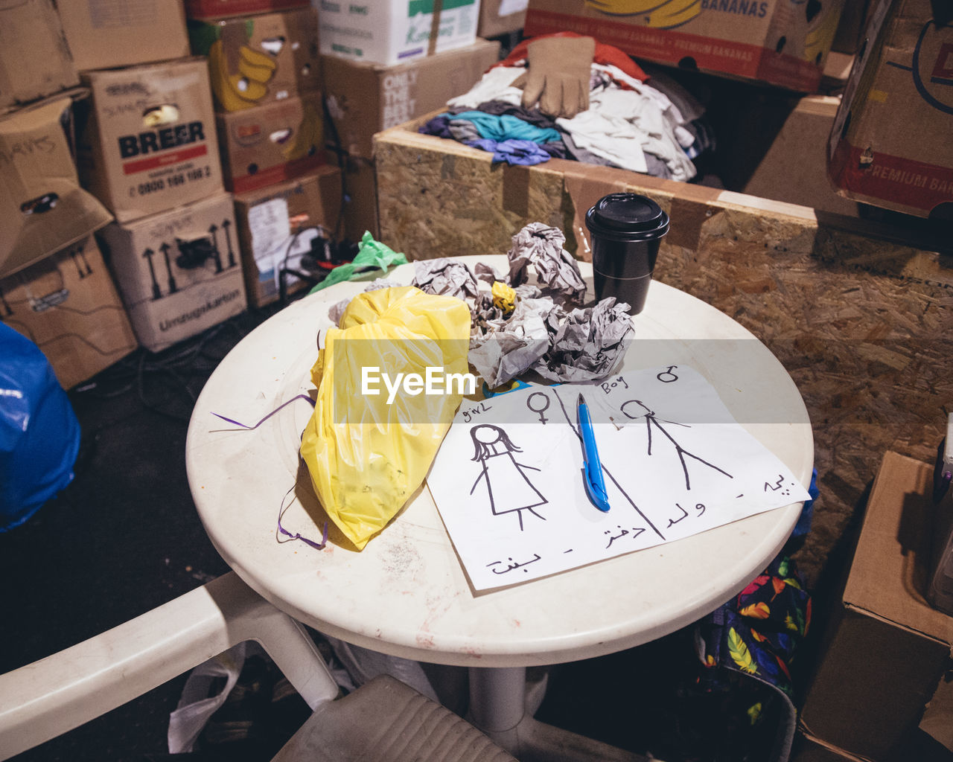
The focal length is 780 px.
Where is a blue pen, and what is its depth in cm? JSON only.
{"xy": [591, 459], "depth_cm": 82.4}
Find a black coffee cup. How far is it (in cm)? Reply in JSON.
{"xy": [625, 245], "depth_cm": 97.5}
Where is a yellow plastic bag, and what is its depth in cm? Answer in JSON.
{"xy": [383, 410], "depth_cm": 79.8}
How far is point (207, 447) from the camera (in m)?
0.862
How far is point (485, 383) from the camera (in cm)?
94.2
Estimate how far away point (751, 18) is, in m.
1.453
